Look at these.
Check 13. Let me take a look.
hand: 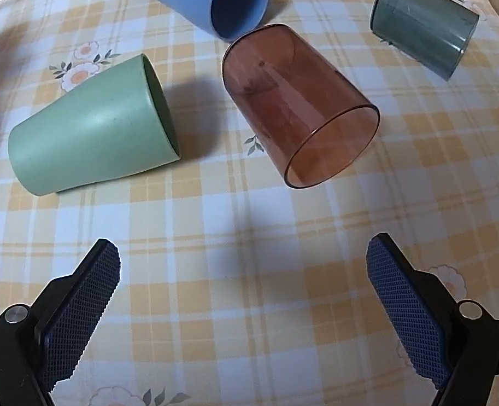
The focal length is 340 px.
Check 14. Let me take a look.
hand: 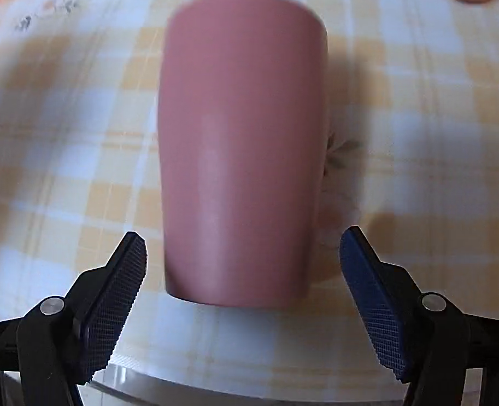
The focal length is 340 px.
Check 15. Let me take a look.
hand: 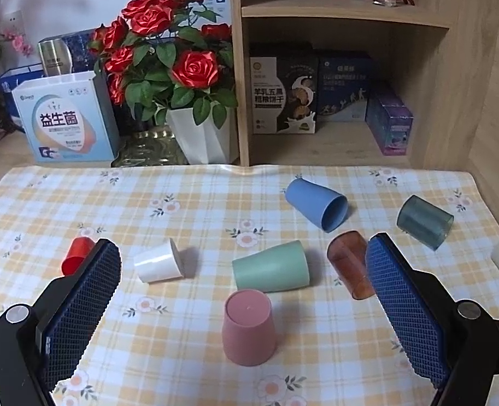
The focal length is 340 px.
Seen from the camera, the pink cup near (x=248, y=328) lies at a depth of 0.360 metres.
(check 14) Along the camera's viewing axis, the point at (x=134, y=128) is 0.172 metres out.
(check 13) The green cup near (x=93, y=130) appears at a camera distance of 0.172 metres.
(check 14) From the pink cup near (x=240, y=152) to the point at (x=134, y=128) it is 0.092 metres.
